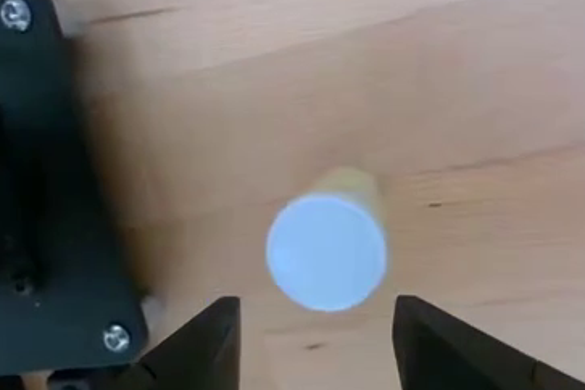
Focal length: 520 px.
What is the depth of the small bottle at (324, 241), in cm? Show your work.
Real size ~ 2.5 cm
Edge pixels: (265, 249), (385, 233)
Size in the image = sqrt((385 - 265)**2 + (249 - 233)**2) = 121 px
Depth = focal length * real size / size in the image = 520 * 2.5 / 121 = 10.7 cm
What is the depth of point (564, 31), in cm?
14.4
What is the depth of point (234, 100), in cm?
17.2
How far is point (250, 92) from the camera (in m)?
0.170
